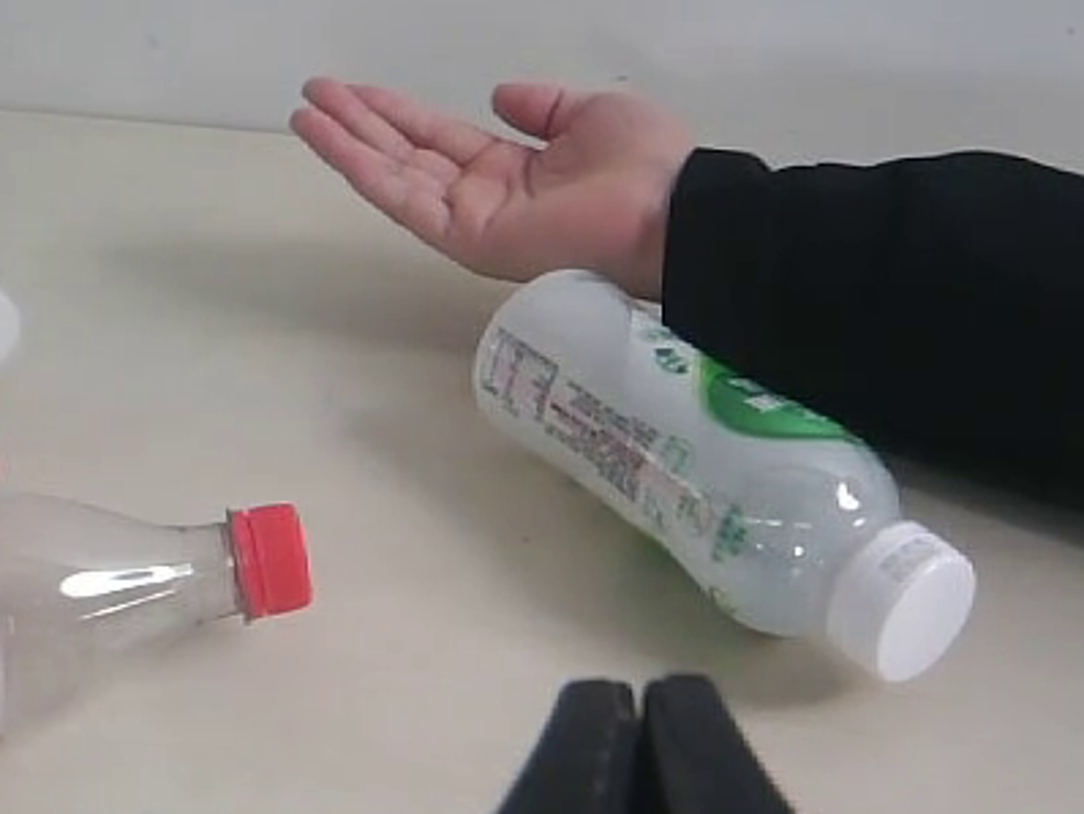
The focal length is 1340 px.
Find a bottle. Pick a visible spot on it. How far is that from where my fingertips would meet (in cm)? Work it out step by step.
Where the fingertips would meet: at (638, 785), depth ≈ 12.0 cm
Bottle: at (774, 505), depth ≈ 35.5 cm
Forward = object depth - fingertip depth = 35.5 - 12.0 = 23.5 cm
Right of the fingertips ≈ 3.9 cm
Down from the fingertips ≈ -0.8 cm
Total distance = √(forward² + right² + down²) = √(23.5² + 3.9² + (-0.8)²) = 23.8 cm
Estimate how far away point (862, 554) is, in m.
0.352
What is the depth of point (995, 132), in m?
0.671
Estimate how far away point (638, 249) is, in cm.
44.5
